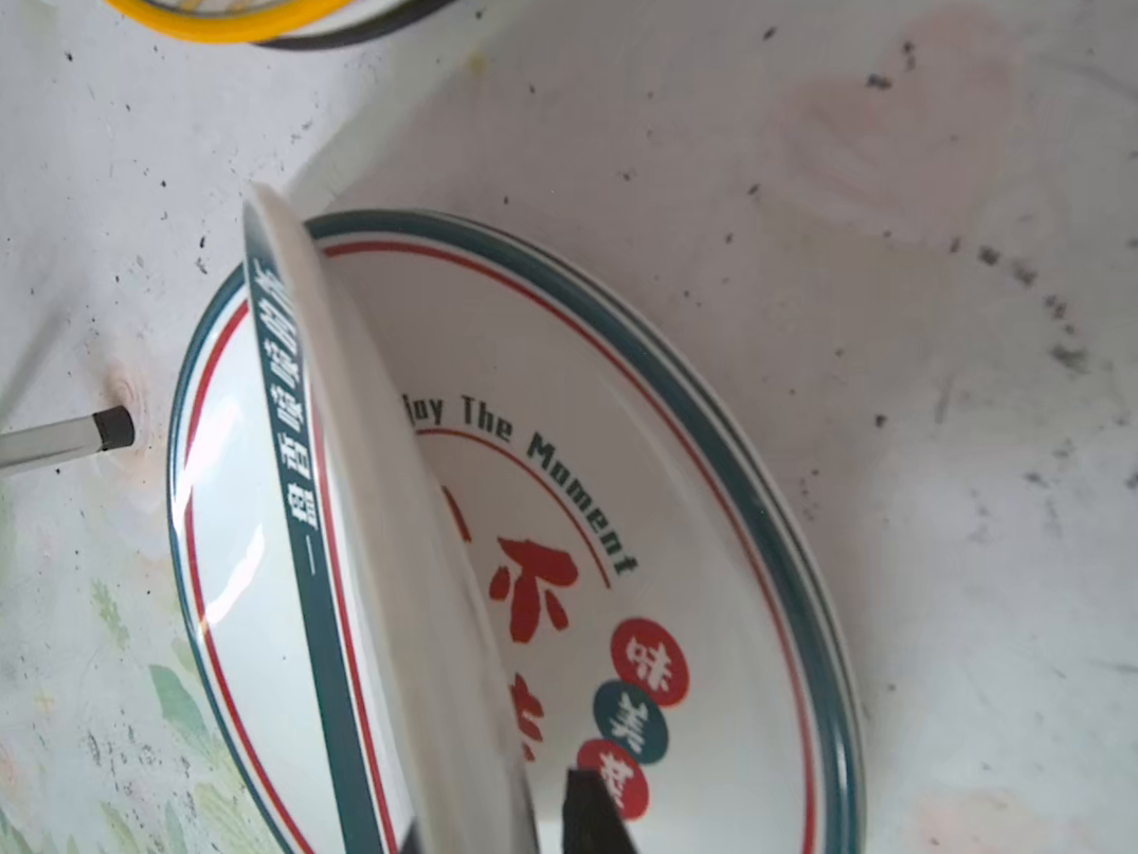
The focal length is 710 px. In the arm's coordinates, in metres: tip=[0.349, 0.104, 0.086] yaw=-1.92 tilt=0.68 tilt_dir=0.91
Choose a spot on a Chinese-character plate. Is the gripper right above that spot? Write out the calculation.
Chinese-character plate: pixel (710, 770)
Spot straight below the gripper: (655, 643)
Error right in the image ≈ 0.012 m
Error up in the image ≈ -0.019 m
Image right, in the arm's axes = (cos(yaw), sin(yaw)) = (cos(-1.92), sin(-1.92)) = (-0.342, -0.940)
Image up, in the arm's axes = (-sin(yaw), cos(yaw)) = (0.940, -0.342)
Move = error right * image right + error up * image up = 0.012 * (-0.342, -0.940) + (-0.019) * (0.940, -0.342) = (-0.022, -0.005) m
New position = tip + move = (0.349, 0.104) + (-0.022, -0.005) = (0.327, 0.099) m
Length of the move = sqrt((-0.022)^2 + (-0.005)^2) = 0.023 m
Lined up (within 0.02 m)? 0.023 >= 0.02, so no
